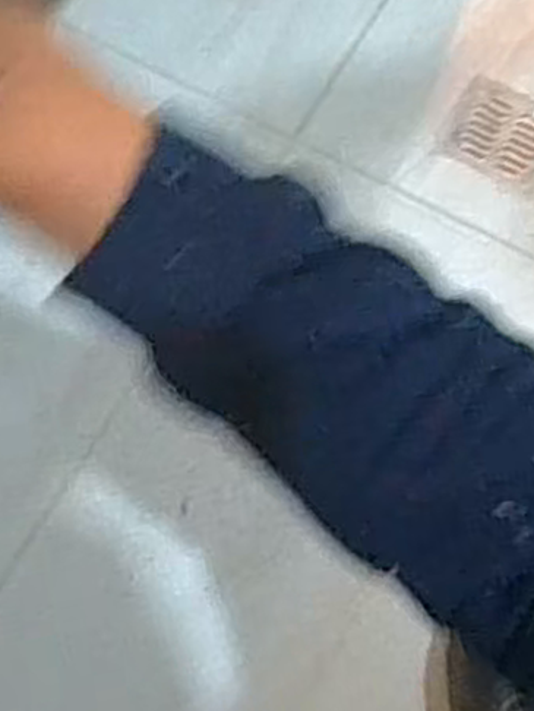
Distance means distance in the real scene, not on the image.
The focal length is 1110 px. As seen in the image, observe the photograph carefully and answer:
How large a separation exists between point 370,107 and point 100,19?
297 mm

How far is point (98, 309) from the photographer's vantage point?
336 mm

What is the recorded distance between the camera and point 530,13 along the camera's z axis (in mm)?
1155

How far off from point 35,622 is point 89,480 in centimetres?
12.3

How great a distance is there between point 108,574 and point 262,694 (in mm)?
158

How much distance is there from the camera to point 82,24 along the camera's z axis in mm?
1153

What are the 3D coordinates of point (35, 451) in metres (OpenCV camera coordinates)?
(-0.198, 0.082, 0.966)

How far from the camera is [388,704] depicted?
0.882 m

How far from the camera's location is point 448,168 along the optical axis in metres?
1.097

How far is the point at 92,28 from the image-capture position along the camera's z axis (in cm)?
114.9

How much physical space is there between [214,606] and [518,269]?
0.431 metres

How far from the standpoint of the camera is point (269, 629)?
35.84 inches

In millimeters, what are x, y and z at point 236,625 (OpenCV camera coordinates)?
(-25, 219, 912)

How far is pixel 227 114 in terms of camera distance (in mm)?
1108

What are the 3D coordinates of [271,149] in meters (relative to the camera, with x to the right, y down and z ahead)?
(0.004, -0.203, 1.088)

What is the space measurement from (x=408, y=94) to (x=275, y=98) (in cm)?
13.7

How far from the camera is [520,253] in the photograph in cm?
106.5
